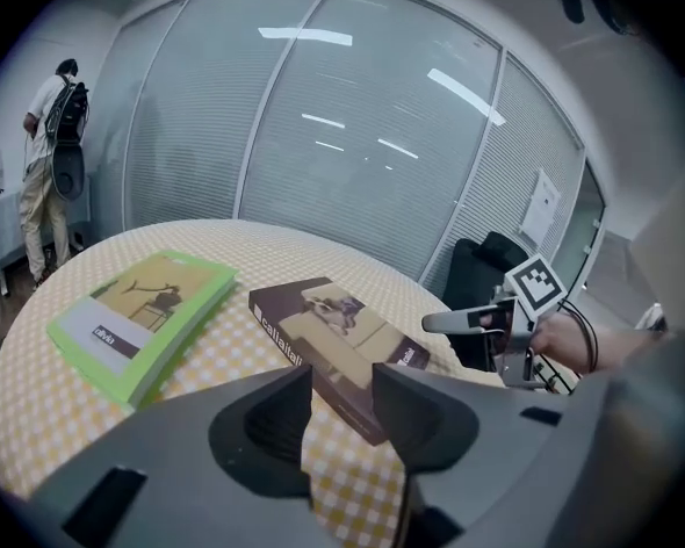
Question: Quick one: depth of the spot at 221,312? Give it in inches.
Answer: Approximately 8.3 in

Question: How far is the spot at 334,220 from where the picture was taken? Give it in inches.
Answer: Approximately 33.8 in

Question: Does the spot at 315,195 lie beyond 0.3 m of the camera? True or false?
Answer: True

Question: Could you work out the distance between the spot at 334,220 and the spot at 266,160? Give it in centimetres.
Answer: Approximately 45.3 cm

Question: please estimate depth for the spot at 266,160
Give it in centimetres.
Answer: Approximately 73.4 cm

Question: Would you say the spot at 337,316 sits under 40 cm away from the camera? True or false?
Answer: True

